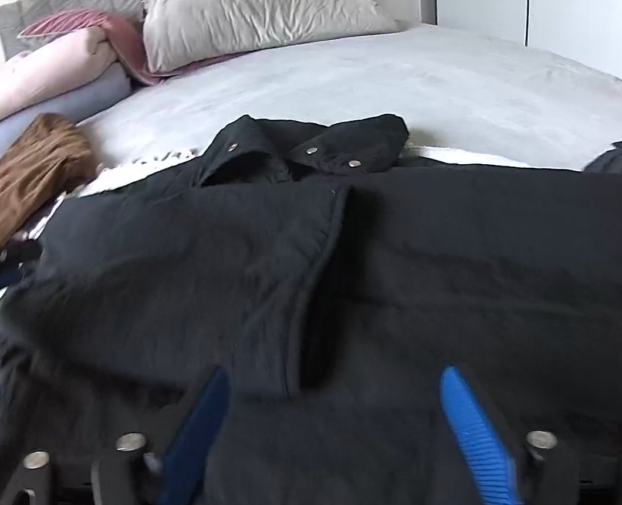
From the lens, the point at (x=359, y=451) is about 15.5 cm away.
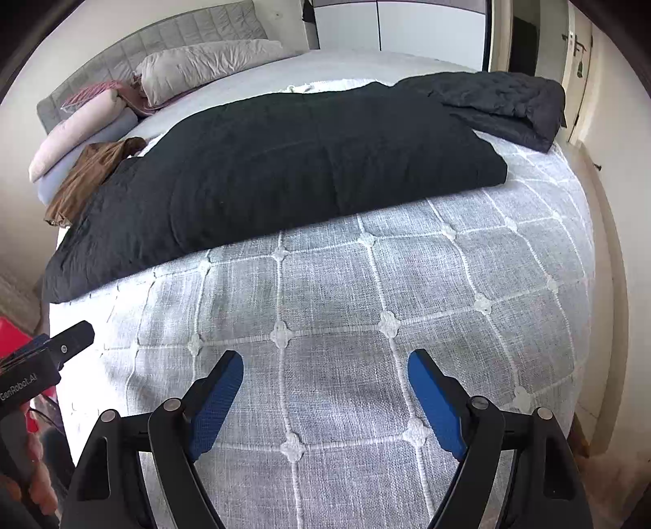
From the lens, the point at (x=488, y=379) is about 11.4 cm away.
